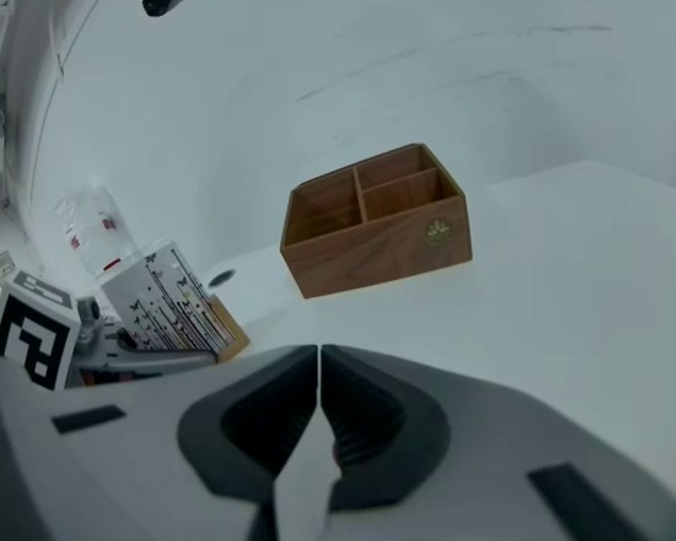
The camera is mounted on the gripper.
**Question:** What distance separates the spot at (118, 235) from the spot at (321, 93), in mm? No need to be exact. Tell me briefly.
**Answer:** My estimate is 1166 mm.

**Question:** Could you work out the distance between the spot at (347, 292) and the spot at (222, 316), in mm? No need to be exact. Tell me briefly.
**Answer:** They're about 137 mm apart.

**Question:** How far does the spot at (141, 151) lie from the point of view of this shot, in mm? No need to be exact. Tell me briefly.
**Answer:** 566 mm from the camera.

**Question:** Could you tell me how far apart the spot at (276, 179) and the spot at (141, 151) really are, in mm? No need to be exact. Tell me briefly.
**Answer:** Looks like 599 mm.

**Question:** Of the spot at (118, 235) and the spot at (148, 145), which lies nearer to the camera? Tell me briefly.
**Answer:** The spot at (148, 145) is closer to the camera.

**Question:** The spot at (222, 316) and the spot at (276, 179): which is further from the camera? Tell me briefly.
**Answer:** Looks like the spot at (276, 179).

